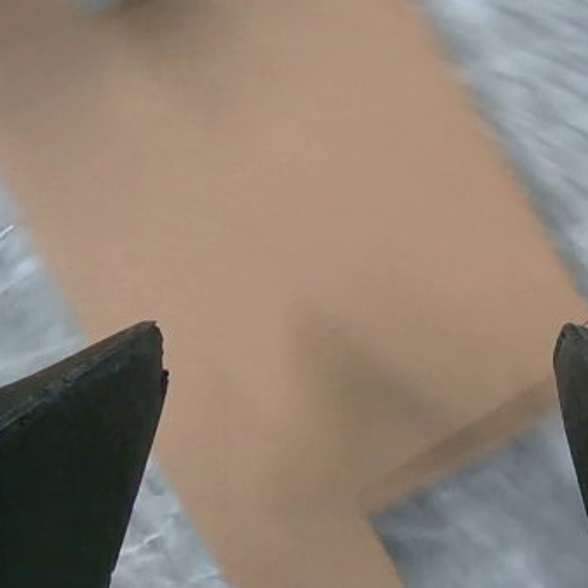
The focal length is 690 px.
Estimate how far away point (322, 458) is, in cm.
21.5
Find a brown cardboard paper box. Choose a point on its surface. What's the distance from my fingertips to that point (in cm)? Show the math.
Where the fingertips would meet: pixel (357, 340), depth ≈ 14.9 cm
Brown cardboard paper box: pixel (247, 159), depth ≈ 21.4 cm
Forward = object depth - fingertip depth = 21.4 - 14.9 = 6.5 cm
Right of the fingertips ≈ -3.6 cm
Down from the fingertips ≈ -4.8 cm
Distance = √(forward² + right² + down²) = √(6.5² + (-3.6)² + (-4.8)²) = 8.8 cm
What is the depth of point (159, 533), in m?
0.265
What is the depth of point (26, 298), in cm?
26.6
